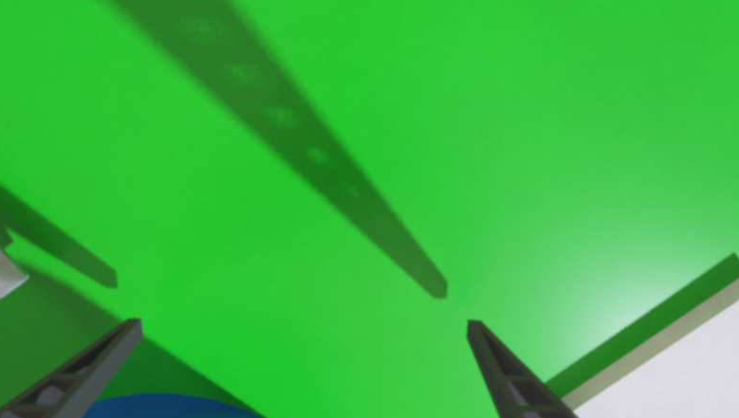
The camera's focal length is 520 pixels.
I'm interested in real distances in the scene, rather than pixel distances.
### How far is the point at column 465, row 219 to the point at column 30, row 90? Tell me briefly.
About 9.7 cm, straight-line.

### If I'm looking through this camera, how far away is the point at column 465, row 219? Tell me briefly.
Depth: 11.7 cm.

### Measure how far the point at column 453, row 103 and the point at column 539, row 3 are from each other. Tell me briefly.
I get 2.6 cm.

### Distance of the point at column 151, row 9 from the lens? Tell me briefly.
10.4 cm.

### how far away is the point at column 30, row 90 from the camera in this shot
Tell me briefly.
Roughly 10.9 cm from the viewpoint.

### What's the range from the camera to the point at column 352, row 53? Tell me briefly.
Somewhere near 10.7 cm.

